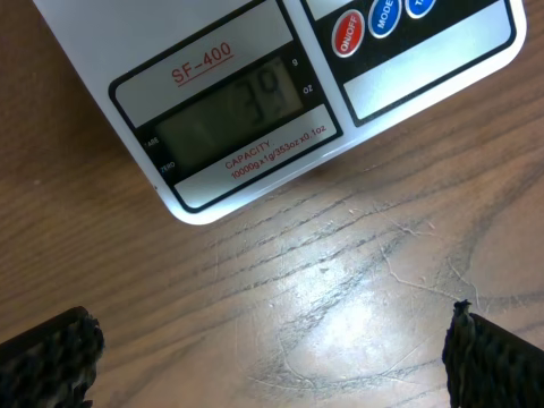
To land the fingertips on the display, translate the gripper 0.022 meters left, 0.038 meters up and 0.064 meters forward.
I need to move sideways to line up with the scale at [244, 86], and the move is 0.011 meters left.
To line up on the scale, the camera view shows the gripper should go up.
